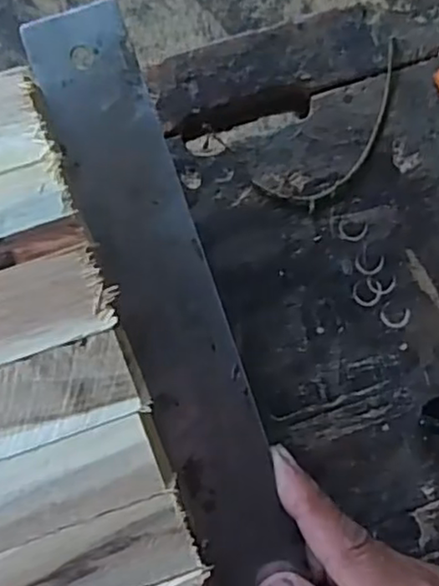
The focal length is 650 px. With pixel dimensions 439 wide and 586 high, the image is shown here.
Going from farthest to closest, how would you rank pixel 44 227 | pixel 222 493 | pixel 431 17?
pixel 431 17, pixel 222 493, pixel 44 227

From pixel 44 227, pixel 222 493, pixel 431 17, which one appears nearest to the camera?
pixel 44 227

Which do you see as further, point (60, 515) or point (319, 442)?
point (319, 442)

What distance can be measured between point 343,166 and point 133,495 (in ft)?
0.526

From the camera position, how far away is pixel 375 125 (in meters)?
0.282

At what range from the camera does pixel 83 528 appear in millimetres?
230

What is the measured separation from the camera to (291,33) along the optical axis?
28.0 cm

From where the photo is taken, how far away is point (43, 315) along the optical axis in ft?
0.745

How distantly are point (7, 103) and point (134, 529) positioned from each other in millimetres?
148

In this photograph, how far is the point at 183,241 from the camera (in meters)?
0.247

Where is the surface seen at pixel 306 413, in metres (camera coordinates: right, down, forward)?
(0.040, 0.054, 0.287)

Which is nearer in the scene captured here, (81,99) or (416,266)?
(81,99)

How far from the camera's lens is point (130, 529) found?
0.230m

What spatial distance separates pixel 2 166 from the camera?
0.224m

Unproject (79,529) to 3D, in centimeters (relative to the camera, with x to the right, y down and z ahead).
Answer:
(-4.7, 8.2, 23.0)

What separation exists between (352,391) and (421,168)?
4.12 inches

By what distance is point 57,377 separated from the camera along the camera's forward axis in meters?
0.228

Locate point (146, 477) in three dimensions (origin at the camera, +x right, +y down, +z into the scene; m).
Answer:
(-0.024, 0.064, 0.229)

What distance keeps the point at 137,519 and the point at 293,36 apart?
20.4 cm

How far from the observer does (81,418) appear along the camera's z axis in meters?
0.228

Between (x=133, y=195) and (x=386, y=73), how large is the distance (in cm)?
12.5

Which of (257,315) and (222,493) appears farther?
(257,315)

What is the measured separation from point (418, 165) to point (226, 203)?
87 millimetres
